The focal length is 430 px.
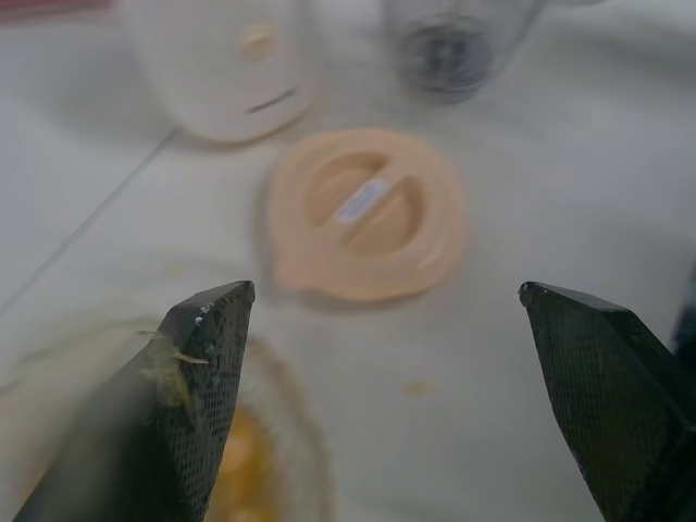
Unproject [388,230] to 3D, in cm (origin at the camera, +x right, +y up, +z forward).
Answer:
(2.7, 2.1, 27.9)

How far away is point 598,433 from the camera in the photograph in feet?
0.230

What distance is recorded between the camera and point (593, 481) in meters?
0.071

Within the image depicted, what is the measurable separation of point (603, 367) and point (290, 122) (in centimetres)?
31.0

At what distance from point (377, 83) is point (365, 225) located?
0.493 feet

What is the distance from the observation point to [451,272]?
287 mm

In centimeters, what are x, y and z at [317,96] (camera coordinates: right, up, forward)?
(-2.4, 13.1, 33.6)

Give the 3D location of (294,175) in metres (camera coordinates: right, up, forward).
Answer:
(-0.036, 0.059, 0.290)

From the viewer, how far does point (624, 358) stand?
0.064 meters

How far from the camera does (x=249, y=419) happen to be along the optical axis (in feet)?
0.769

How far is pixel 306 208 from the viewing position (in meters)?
0.276

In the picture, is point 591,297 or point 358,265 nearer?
point 591,297

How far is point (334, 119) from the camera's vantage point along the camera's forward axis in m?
0.341

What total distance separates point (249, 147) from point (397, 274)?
0.520ft

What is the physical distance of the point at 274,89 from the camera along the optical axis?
30.3 centimetres

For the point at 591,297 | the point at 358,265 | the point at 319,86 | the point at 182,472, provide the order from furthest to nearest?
the point at 319,86 → the point at 358,265 → the point at 591,297 → the point at 182,472

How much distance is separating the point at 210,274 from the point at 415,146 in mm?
168

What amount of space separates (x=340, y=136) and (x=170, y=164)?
0.434ft

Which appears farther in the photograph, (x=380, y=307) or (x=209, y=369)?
(x=380, y=307)

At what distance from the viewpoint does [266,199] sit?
1.016 ft

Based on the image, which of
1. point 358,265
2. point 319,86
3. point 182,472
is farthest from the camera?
point 319,86

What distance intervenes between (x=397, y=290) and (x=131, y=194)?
0.209 meters

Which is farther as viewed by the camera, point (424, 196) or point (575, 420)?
point (424, 196)
